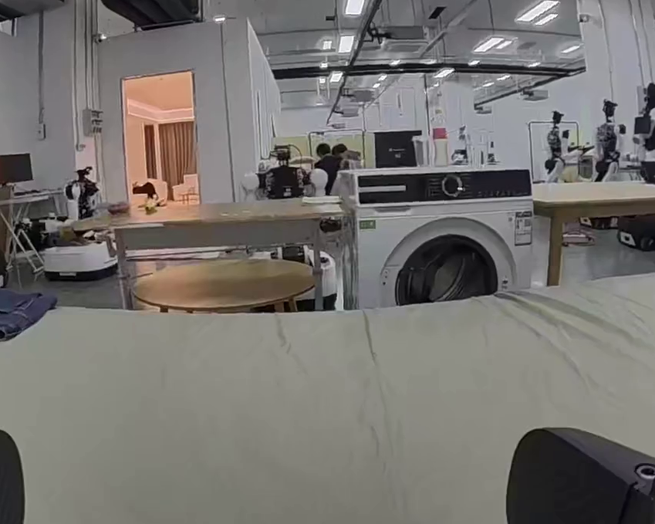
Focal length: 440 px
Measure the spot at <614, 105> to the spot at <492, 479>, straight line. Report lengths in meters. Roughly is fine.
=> 5.70 m
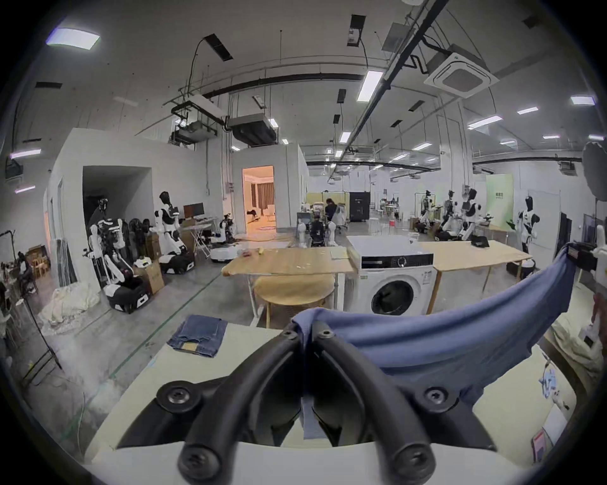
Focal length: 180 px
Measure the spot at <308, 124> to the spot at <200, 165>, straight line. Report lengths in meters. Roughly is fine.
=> 5.13 m
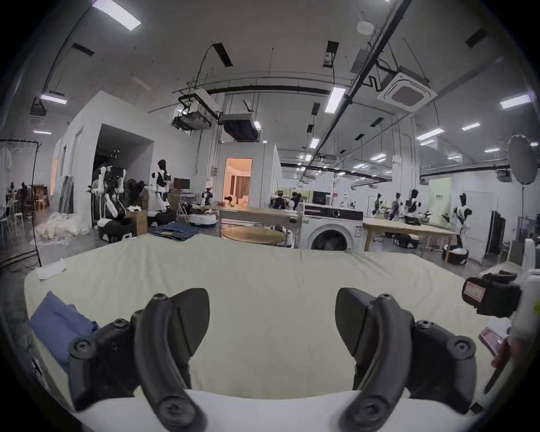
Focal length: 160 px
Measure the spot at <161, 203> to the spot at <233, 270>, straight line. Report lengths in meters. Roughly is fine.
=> 3.43 m
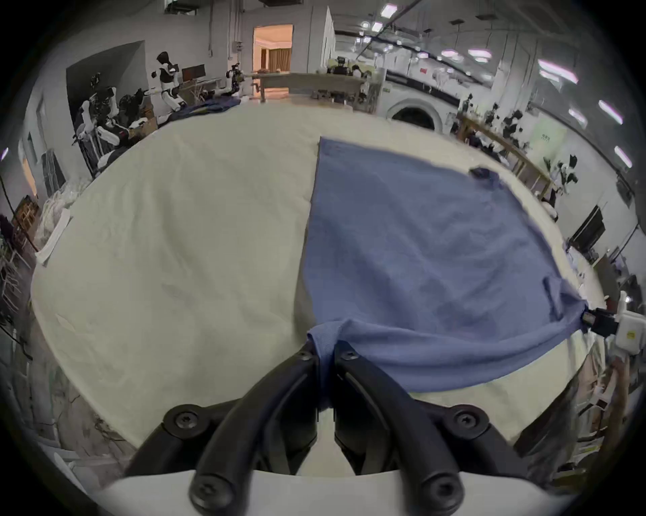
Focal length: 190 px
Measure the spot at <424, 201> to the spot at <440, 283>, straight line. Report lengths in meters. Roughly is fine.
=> 0.14 m
